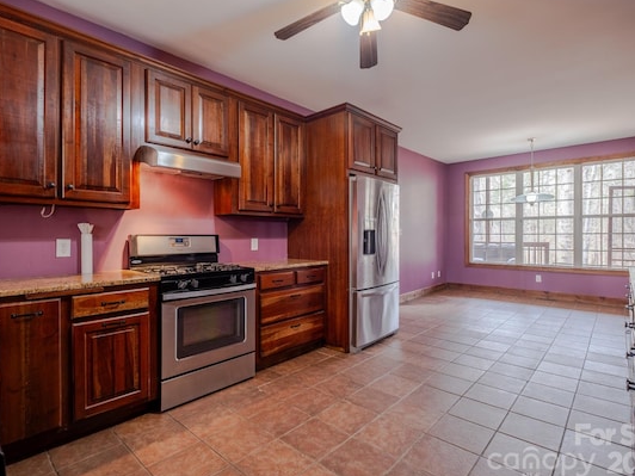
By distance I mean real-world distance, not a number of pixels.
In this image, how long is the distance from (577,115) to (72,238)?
17.8 ft

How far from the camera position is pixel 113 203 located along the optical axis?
91.4 inches

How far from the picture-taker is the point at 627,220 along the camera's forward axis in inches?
208

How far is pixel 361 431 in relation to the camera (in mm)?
2021

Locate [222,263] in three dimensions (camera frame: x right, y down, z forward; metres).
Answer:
(-0.90, 0.24, 3.23)

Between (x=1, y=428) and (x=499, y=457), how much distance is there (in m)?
2.52

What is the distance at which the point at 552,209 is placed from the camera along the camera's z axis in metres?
5.94

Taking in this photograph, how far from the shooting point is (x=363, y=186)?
11.1 feet

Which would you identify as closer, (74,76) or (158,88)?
(74,76)

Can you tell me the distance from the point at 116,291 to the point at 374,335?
2422mm

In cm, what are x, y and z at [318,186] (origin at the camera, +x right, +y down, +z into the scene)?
(1, -53, 353)

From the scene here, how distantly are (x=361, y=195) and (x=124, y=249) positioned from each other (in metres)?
2.11

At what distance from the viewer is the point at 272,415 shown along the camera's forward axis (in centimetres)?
219

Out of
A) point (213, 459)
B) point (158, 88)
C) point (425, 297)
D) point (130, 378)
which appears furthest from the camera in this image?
point (425, 297)

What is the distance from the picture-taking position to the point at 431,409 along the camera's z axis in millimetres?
2263

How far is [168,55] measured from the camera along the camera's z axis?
9.37 feet

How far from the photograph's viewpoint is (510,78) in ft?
10.6

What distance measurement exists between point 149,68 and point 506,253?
250 inches

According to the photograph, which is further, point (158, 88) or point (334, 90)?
point (334, 90)

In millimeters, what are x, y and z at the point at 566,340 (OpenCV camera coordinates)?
(2656, 1093, 3646)

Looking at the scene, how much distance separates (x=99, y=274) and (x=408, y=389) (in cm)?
235

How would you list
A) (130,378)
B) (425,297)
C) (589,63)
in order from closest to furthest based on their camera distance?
1. (130,378)
2. (589,63)
3. (425,297)

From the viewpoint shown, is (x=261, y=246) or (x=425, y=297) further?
(x=425, y=297)
